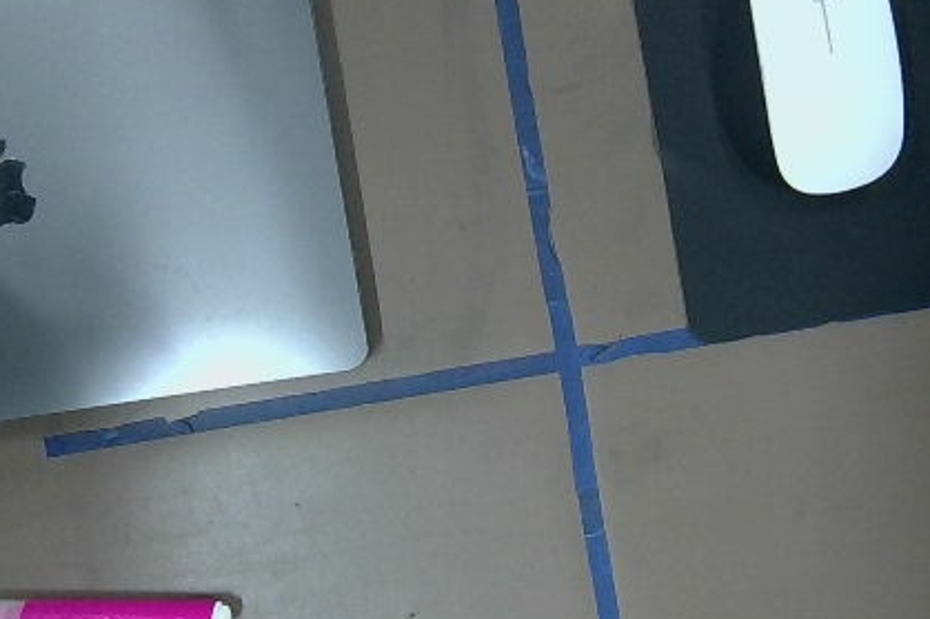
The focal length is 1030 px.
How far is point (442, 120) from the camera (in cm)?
45.5
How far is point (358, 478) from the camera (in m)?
0.481
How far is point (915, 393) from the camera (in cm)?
47.5
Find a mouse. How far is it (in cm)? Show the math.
Position in the image: (820, 1)
Opposite edges: (760, 68), (898, 47)
Size in the image = √((898 - 760)² + (68 - 47)²) = 140 px
Actual size ≈ 5.9 cm
Depth = focal length · actual size / size in the image = 1030 · 5.9 / 140 = 43.4 cm
